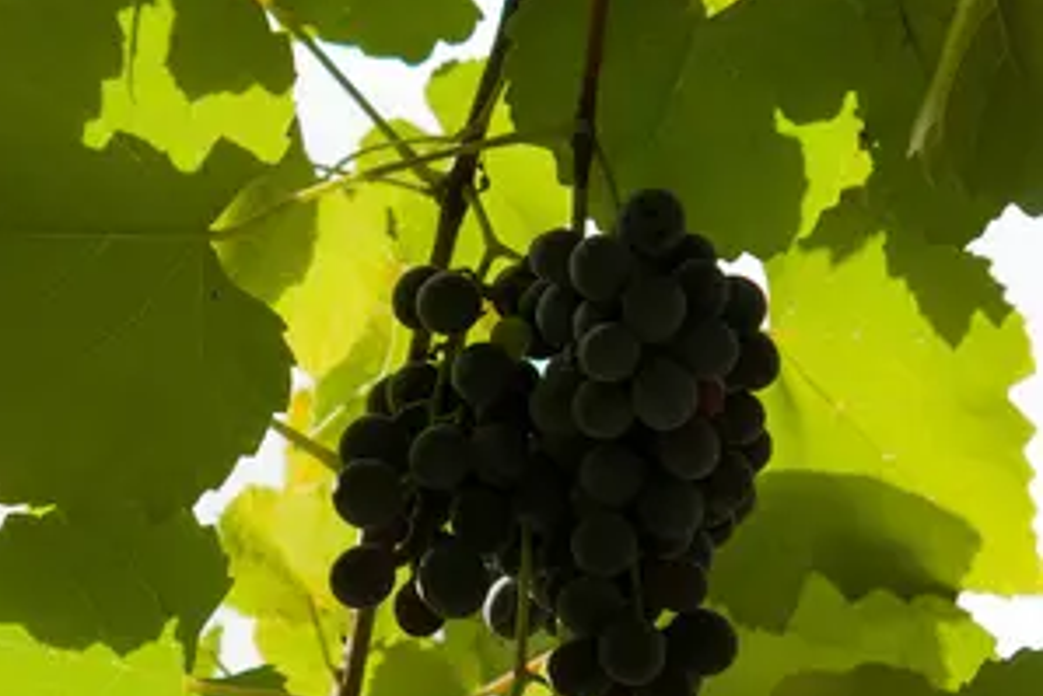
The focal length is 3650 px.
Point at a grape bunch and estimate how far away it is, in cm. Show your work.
Position in the image: (572, 456)
Endpoints: (551, 687), (649, 190)
Apparent size = √((649 − 551)² + (687 − 190)²) = 507 px
Real size ≈ 11.4 cm
Depth = focal length × real size / apparent size = 3650 × 11.4 / 507 = 82.1 cm
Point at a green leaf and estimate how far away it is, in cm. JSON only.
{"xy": [75, 246], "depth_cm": 84.3}
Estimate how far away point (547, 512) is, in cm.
81.5
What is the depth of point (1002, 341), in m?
0.986
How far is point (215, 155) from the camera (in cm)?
87.0
